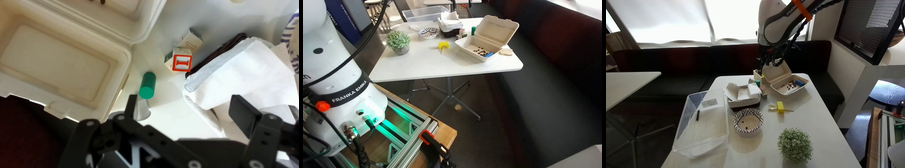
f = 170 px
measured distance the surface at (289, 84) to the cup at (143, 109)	256 mm
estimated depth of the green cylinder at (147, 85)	315 mm
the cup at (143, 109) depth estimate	372 mm
